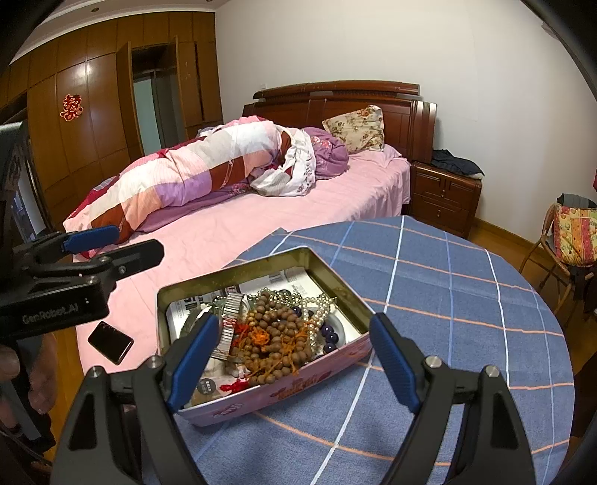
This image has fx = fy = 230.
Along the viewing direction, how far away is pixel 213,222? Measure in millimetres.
Roughly 777 millimetres from the viewpoint.
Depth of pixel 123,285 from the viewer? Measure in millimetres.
Looks like 532 millimetres.
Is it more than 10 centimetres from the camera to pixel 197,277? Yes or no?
Yes.
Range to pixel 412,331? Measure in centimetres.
Close to 22.9 centimetres.
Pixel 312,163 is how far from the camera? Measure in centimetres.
About 101.2 centimetres.
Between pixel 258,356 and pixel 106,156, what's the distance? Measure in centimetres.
Approximately 274.8 centimetres.
